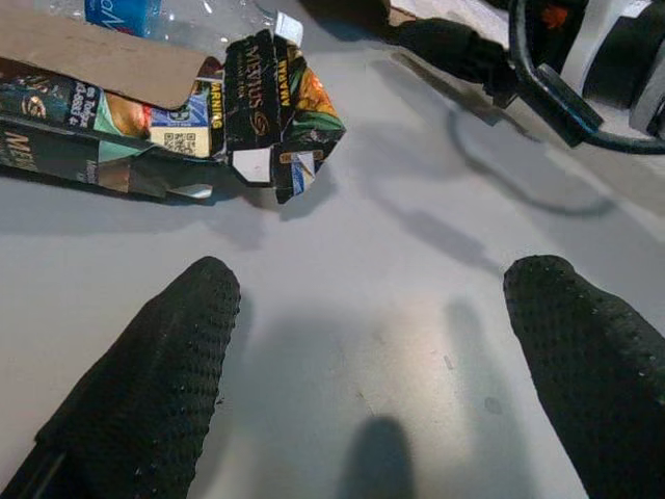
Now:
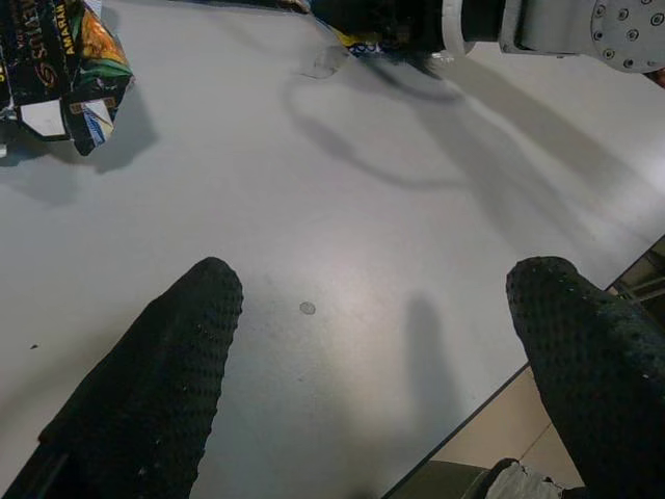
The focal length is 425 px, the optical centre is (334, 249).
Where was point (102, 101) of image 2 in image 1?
[311, 153]
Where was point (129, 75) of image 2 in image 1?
[343, 130]
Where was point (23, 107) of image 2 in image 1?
[236, 153]
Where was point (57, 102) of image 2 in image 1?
[268, 150]
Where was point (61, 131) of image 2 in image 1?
[266, 178]
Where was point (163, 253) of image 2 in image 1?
[340, 316]
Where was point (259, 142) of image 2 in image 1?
[431, 207]
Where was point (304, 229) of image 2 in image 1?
[481, 310]
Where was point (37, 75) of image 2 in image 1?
[251, 123]
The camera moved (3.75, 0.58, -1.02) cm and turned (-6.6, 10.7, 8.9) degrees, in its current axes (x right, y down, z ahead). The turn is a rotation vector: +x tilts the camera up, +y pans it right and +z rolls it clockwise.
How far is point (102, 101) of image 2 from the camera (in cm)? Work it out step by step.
Same point in image 1: (311, 153)
Lens distortion: small
Without the rotation = (311, 153) rotated by (6.6, -10.7, -8.9) degrees = (208, 107)
Disparity in x = 208 - 102 = 106 px
Pixels from centre = 208 - 334 = -126 px
Depth = (focal length * move right - pixels from centre * move ahead) / disparity = (425 * 3.75 - (-126) * (-1.02)) / 106 = (1593.75 - 128.52) / 106 = 1465.23 / 106 = 13.8 cm
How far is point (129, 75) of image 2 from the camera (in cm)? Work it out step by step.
Same point in image 1: (343, 130)
Lens distortion: small
Without the rotation = (343, 130) rotated by (6.6, -10.7, -8.9) degrees = (238, 79)
Disparity in x = 238 - 129 = 109 px
Pixels from centre = 238 - 334 = -96 px
Depth = (focal length * move right - pixels from centre * move ahead) / disparity = (425 * 3.75 - (-96) * (-1.02)) / 109 = (1593.75 - 97.92) / 109 = 1495.83 / 109 = 13.7 cm
